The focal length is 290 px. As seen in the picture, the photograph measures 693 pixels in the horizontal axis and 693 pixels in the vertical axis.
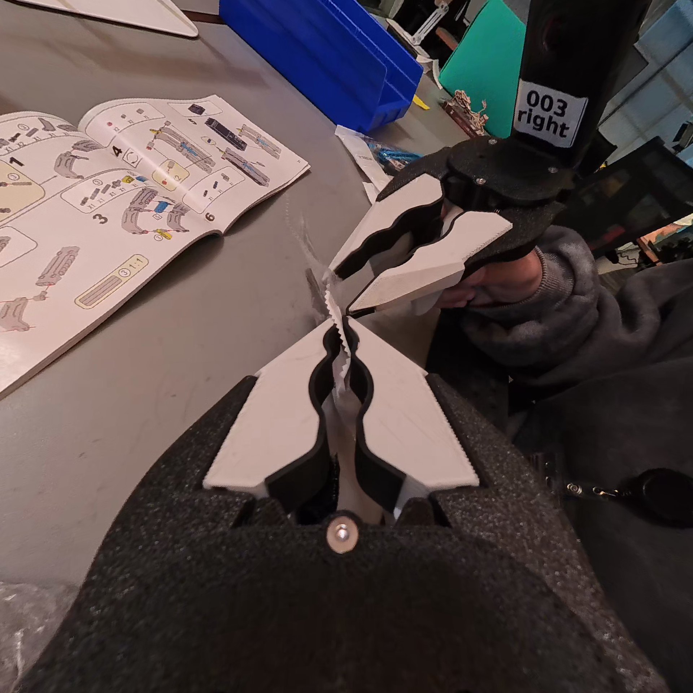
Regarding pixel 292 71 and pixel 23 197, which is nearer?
pixel 23 197

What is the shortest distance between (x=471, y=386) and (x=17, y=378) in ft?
1.05

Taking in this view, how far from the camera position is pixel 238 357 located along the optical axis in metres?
0.20

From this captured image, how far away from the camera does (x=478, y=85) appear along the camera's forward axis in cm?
110.7

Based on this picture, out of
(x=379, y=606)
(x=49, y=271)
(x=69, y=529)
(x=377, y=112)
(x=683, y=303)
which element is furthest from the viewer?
(x=377, y=112)

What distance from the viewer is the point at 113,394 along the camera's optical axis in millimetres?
159

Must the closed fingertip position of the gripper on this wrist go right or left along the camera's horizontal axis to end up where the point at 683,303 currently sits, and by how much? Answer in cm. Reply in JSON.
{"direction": "right", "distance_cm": 28.5}

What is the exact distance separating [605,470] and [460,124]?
114.6 cm

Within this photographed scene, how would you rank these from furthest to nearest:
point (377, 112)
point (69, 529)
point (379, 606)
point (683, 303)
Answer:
point (377, 112), point (683, 303), point (69, 529), point (379, 606)

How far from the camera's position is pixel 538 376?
0.31 metres

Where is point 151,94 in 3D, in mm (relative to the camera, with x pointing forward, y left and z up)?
(288, 193, 249)

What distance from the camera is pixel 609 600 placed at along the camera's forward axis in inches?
6.79

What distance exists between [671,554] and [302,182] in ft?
1.43

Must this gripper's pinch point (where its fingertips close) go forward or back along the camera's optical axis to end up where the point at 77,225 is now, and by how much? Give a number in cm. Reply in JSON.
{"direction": "forward", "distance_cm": 2.7}

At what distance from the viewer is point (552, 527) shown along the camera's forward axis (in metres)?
0.06

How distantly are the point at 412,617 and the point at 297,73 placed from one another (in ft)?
2.04

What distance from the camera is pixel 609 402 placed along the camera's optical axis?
0.802ft

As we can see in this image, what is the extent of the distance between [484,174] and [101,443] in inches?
10.18

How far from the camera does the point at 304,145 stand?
390 mm

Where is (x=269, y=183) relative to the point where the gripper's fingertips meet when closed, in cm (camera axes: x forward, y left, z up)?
(15.0, 8.1, 15.5)

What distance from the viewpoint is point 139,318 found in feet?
0.60

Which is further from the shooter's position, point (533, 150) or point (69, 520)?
point (533, 150)

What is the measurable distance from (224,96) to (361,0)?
535.6 centimetres

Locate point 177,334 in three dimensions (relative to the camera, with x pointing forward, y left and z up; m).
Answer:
(0.191, 0.112, 0.008)

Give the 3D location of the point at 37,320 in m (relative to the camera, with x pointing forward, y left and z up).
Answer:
(0.154, 0.164, 0.014)

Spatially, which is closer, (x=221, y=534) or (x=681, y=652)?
(x=221, y=534)

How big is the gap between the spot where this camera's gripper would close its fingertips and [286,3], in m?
0.52
